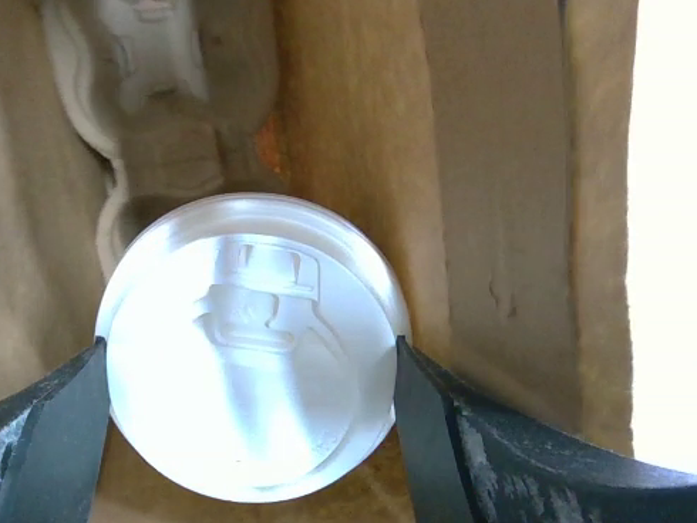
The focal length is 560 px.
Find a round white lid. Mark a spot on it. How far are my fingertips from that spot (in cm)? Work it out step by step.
Where the fingertips would meet: at (252, 355), depth ≈ 14.9 cm
Round white lid: at (253, 314), depth ≈ 14.4 cm
Forward = object depth - fingertip depth = 14.4 - 14.9 = -0.5 cm
Right of the fingertips ≈ 0.1 cm
Down from the fingertips ≈ -1.1 cm
Distance = √(forward² + right² + down²) = √((-0.5)² + 0.1² + (-1.1)²) = 1.2 cm
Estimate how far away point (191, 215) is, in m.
0.141
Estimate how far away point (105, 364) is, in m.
0.139
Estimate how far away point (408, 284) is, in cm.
14.5
